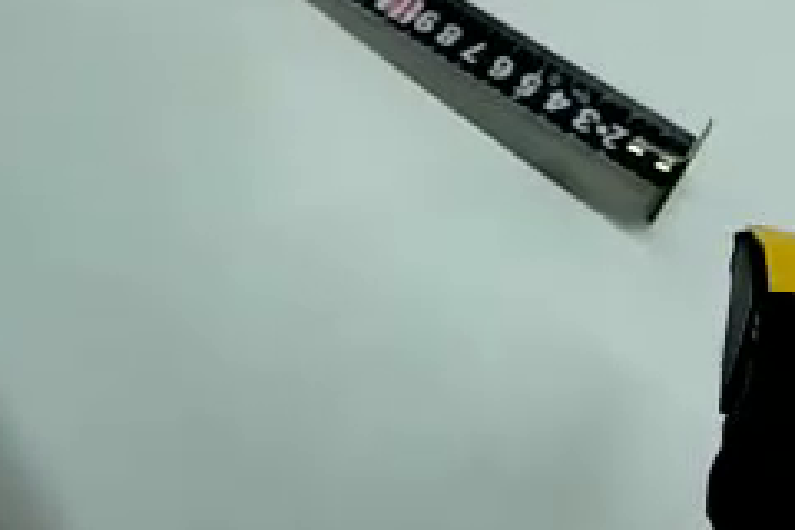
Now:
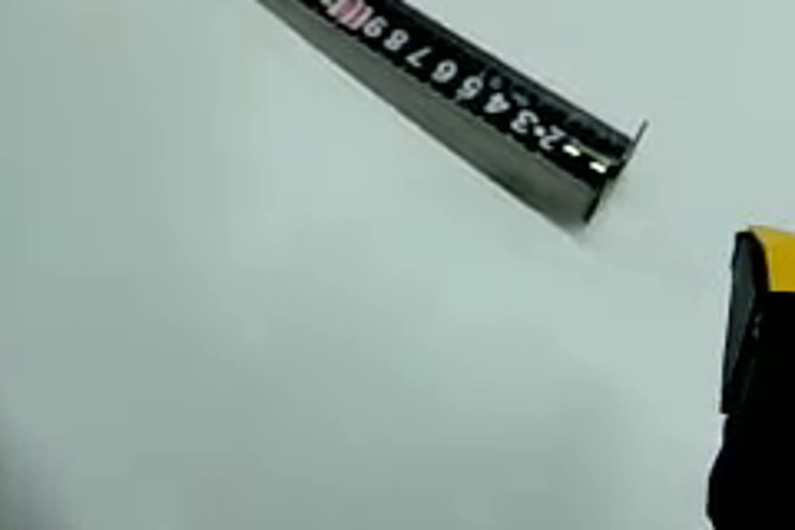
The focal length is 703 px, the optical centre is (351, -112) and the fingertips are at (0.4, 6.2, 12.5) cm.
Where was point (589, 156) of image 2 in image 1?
[653, 155]
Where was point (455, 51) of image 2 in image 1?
[511, 46]
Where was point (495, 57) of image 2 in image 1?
[552, 53]
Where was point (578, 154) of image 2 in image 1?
[642, 152]
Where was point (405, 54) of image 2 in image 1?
[459, 50]
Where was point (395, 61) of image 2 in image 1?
[449, 57]
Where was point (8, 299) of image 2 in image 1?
[17, 294]
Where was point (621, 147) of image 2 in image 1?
[685, 145]
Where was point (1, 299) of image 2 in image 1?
[9, 294]
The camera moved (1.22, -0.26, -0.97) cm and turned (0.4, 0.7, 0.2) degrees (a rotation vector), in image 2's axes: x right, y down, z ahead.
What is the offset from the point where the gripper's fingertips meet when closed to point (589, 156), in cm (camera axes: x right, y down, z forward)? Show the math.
Match in image 1: (653, 155)
Lens distortion: too large to triangulate
Depth by eye ≈ 17.3 cm
Right of the camera ≈ 6.4 cm
Down from the camera ≈ 7.3 cm
From the fingertips = (right, down, depth) − fingertips = (6.4, 7.3, 17.3) − (0.4, 6.2, 12.5) = (6.0, 1.1, 4.8) cm
Between the fingers? no
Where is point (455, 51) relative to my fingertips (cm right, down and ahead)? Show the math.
Match in image 1: (511, 46)
Lens distortion: small
With the camera's turn undone = (511, 46) rotated by (-0.4, -0.7, -0.2) degrees = (503, 50)
Parallax in x = 503 − 455 = 48 px
Pixels from centre = 503 − 351 = 152 px
Depth = (focal length × move right − pixels from centre × move ahead) / parallax = (703 × 1.22 − 152 × (-0.97)) / 48 = (857.66 − (-147.44)) / 48 = 1005.1 / 48 = 20.9 cm
Right of the camera = (x − centre x) × depth / focal length = (455 − 351) × 20.9 / 703 = 3.1 cm
Down from the camera = (y − centre y) × depth / focal length = (51 − (-112)) × 20.9 / 703 = 4.8 cm
From the fingertips = (right, down, depth) − fingertips = (3.1, 4.8, 20.9) − (0.4, 6.2, 12.5) = (2.7, -1.4, 8.4) cm
Between the fingers? no
